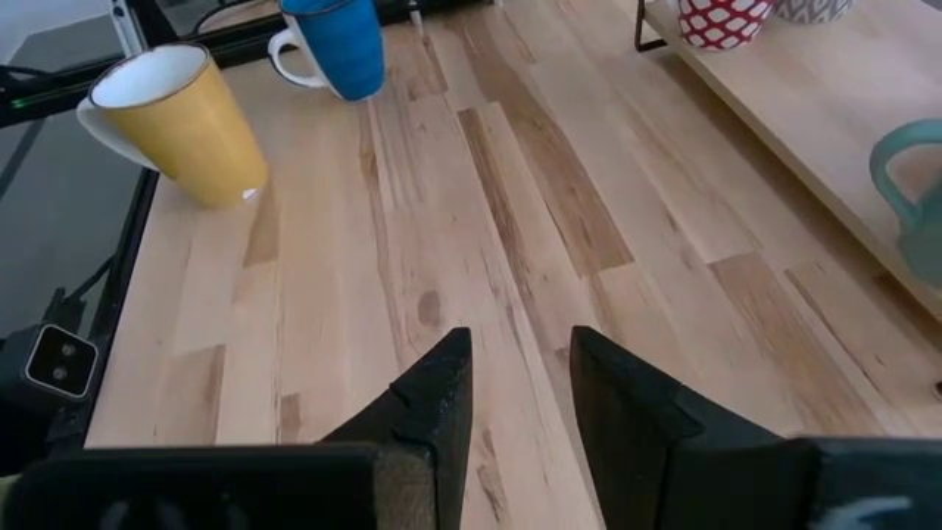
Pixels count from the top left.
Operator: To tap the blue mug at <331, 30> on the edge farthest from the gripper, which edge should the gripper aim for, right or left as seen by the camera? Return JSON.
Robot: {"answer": "left"}
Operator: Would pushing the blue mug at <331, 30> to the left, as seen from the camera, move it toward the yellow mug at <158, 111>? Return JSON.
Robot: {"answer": "yes"}
